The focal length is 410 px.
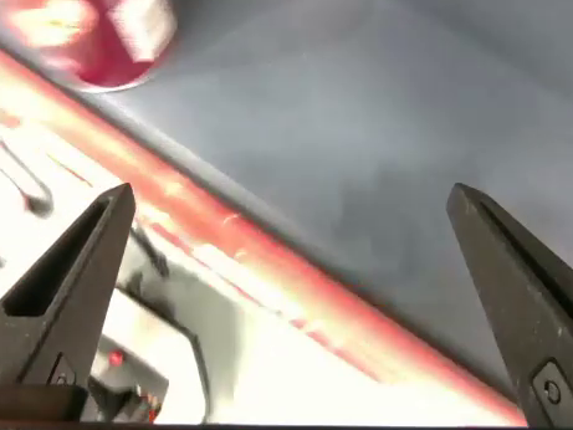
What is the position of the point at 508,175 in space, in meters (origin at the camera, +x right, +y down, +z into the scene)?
(0.111, -0.019, 0.211)

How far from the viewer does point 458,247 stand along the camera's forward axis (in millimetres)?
200

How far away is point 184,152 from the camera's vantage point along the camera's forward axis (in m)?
0.199

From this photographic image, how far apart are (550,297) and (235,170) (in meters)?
0.142

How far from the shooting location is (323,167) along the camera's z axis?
0.204 metres

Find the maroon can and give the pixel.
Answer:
(111, 39)

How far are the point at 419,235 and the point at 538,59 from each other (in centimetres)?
12.1

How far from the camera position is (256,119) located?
20.7cm

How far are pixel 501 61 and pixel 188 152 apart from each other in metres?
0.173

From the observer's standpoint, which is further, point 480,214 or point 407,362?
point 407,362

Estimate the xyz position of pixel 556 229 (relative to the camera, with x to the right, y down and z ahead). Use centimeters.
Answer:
(13.0, 0.7, 20.7)

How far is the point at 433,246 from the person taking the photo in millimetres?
199

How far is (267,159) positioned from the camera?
20.2cm

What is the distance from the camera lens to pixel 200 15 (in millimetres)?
218

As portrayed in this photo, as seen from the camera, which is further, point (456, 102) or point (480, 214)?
point (456, 102)

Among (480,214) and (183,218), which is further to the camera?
(183,218)

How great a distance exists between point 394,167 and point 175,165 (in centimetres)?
10.8

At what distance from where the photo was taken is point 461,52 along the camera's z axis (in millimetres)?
225
